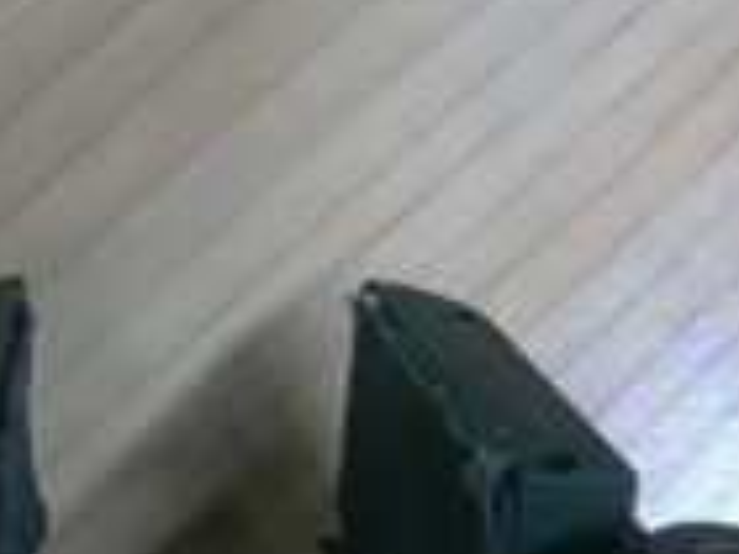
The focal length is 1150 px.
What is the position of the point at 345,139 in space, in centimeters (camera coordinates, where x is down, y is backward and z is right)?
(-1.4, -12.5, -0.3)

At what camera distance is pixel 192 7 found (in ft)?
0.41

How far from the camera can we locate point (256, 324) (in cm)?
11.6

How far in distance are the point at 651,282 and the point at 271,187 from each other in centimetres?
4.0

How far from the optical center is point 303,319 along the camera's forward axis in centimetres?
11.8

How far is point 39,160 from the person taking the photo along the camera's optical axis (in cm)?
11.6

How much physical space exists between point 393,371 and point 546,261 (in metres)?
0.04

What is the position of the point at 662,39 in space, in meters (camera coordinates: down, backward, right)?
(-0.026, -0.139, 0.031)

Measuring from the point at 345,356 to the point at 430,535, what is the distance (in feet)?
0.13

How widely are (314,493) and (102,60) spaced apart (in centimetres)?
5.0

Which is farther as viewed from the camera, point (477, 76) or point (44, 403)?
point (477, 76)

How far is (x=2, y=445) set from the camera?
0.242 feet

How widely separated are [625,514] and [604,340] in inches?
2.04

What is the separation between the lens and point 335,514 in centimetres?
11.3

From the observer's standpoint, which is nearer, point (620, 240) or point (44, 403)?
point (44, 403)

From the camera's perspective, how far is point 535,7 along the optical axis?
0.14m

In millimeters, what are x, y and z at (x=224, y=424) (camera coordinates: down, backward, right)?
(14, -112, -14)

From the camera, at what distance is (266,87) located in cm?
12.5

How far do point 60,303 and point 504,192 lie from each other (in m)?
0.05

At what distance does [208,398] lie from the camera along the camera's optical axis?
0.370ft
